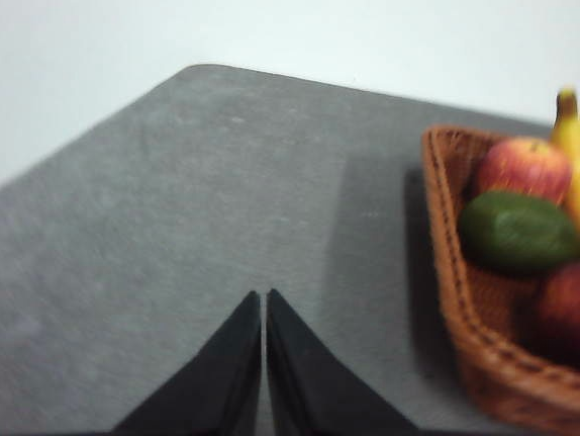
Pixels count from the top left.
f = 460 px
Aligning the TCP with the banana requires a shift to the right.
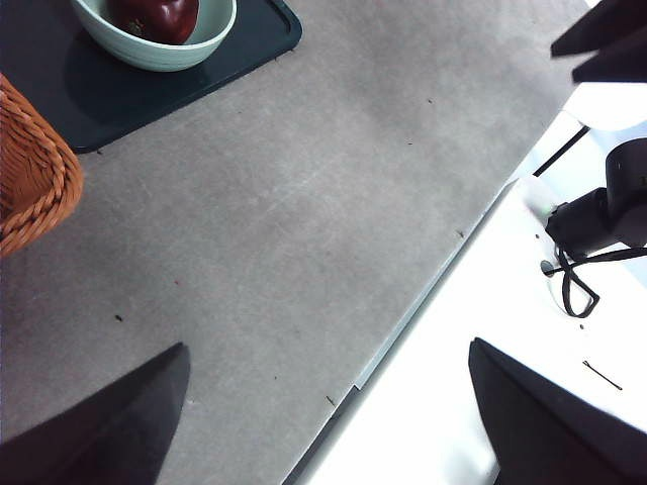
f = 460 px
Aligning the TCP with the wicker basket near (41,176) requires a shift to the left.
